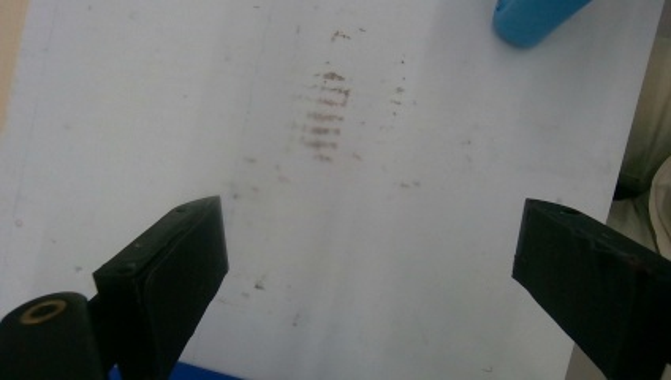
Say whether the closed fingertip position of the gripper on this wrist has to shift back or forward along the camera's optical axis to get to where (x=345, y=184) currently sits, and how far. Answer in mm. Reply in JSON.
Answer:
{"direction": "forward", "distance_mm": 165}

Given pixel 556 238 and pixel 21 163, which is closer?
pixel 556 238

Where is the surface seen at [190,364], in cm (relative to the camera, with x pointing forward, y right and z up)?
(28.6, -12.1, -14.6)

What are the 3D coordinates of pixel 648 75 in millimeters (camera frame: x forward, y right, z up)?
(383, 351, 129)

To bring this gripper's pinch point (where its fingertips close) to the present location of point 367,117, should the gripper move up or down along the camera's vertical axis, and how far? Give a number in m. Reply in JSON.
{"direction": "up", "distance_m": 0.066}

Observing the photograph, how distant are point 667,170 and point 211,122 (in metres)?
0.49

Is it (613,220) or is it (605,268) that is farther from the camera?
(613,220)

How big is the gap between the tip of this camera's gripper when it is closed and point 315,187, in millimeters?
168

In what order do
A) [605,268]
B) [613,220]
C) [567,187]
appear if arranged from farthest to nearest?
[613,220] > [567,187] > [605,268]

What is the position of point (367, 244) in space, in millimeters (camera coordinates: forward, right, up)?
(278, 26, -44)

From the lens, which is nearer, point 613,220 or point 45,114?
point 45,114

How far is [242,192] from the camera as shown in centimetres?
28.2

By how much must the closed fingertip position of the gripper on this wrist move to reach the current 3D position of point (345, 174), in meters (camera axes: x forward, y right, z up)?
(0.164, -0.001, 0.020)

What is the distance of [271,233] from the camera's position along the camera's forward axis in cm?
28.1

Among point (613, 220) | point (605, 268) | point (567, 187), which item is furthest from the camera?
point (613, 220)

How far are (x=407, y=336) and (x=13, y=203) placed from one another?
0.35m

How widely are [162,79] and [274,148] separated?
0.364 ft

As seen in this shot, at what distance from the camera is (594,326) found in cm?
6.7

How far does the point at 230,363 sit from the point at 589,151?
33.8 cm

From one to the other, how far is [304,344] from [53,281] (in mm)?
221

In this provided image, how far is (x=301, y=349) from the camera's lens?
0.28 metres

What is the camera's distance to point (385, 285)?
278 mm

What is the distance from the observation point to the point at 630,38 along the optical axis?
268 mm

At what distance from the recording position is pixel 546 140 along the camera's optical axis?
0.891 feet

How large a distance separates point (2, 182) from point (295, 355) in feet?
0.95

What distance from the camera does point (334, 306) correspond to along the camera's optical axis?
0.28 meters

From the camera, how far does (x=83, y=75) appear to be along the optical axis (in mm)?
288
